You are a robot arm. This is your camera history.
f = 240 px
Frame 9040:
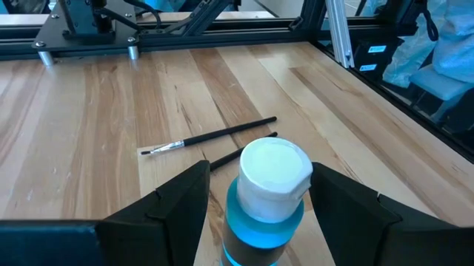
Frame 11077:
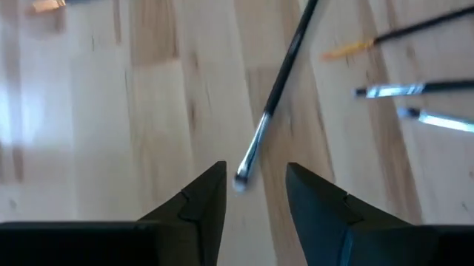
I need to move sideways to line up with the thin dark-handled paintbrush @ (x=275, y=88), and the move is 1.4 cm right.
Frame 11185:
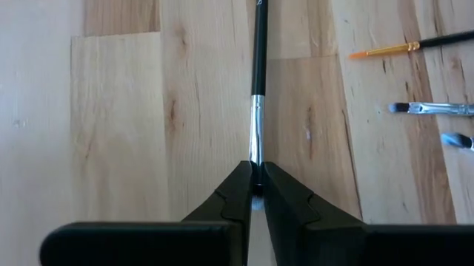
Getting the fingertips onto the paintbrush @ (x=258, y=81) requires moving 0.1 cm left, 4.1 cm up and 1.1 cm forward.
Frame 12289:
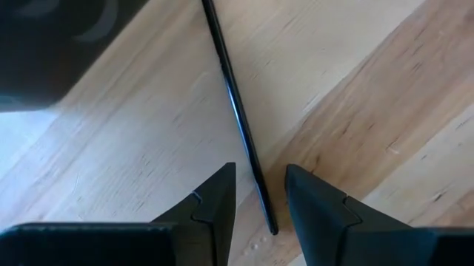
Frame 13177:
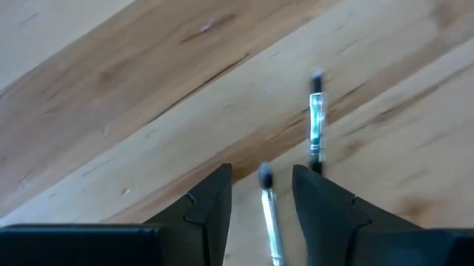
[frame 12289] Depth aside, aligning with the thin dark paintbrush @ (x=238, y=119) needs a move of 1.0 cm left and 2.7 cm up.
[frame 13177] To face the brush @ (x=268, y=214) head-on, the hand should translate 0.4 cm right and 2.0 cm down.
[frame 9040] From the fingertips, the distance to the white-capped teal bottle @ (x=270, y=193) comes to 2.7 cm.
